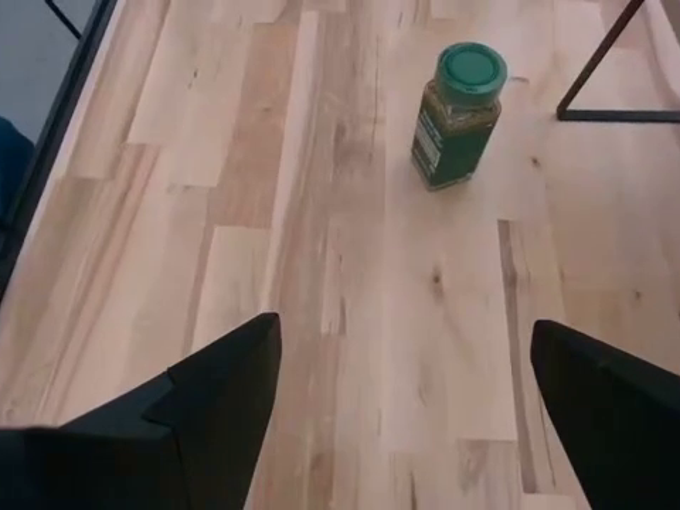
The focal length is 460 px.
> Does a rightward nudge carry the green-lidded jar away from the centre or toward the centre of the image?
away from the centre
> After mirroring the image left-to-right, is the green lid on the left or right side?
left
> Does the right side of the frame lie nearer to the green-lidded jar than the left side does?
yes
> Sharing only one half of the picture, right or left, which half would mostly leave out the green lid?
left
